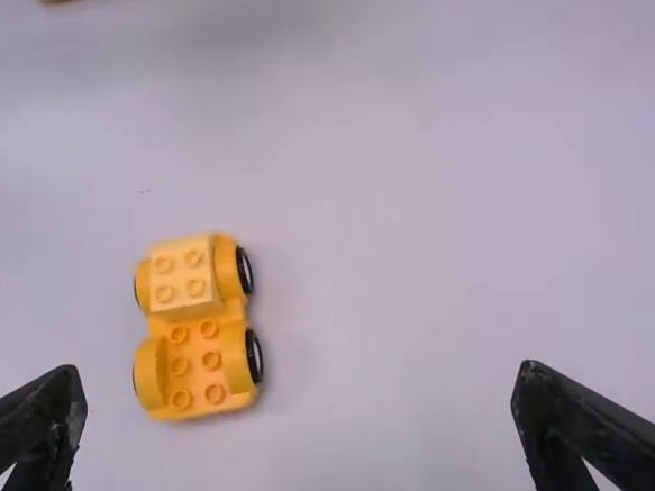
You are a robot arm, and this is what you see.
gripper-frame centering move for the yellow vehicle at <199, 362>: left 0.050 metres; down 0.085 metres
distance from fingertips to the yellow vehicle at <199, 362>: 0.140 metres
